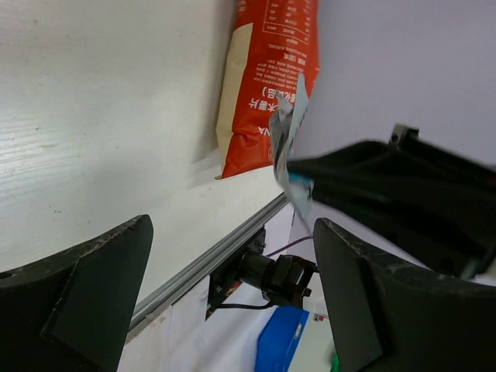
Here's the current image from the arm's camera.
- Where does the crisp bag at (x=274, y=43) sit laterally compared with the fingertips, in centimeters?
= right by 4.0
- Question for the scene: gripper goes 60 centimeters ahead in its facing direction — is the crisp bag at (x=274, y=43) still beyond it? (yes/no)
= No
